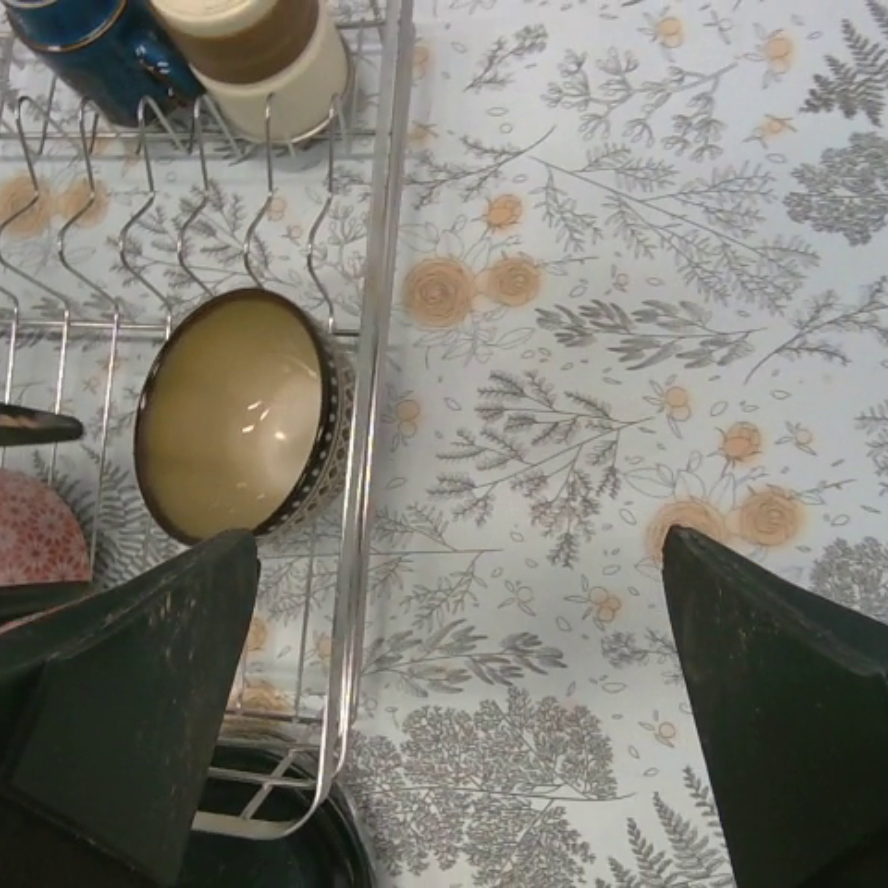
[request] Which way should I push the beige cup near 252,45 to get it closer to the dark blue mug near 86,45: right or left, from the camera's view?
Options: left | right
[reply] left
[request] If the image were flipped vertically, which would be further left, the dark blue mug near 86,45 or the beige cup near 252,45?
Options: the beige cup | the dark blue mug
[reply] the dark blue mug
